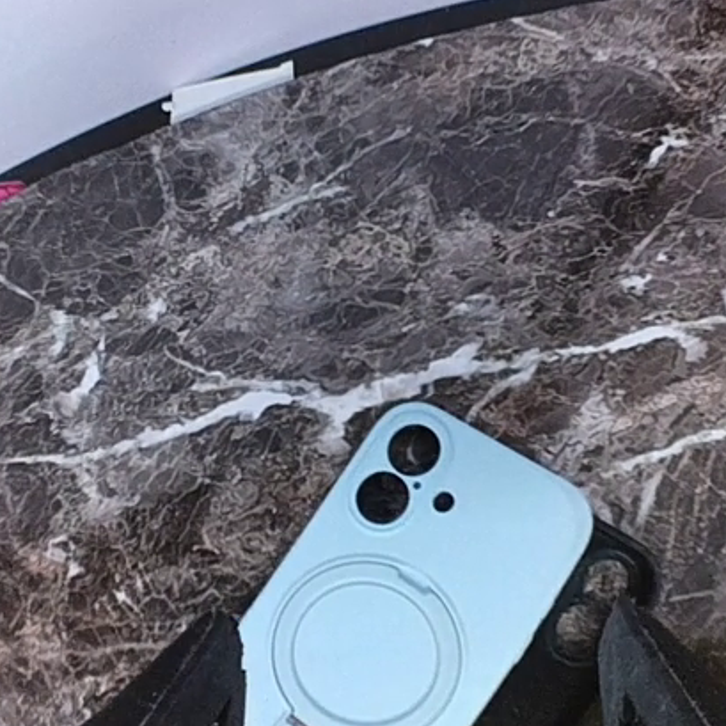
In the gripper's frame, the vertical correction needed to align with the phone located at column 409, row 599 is 0.054 m down.
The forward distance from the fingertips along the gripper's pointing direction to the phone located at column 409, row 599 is 0.055 m.
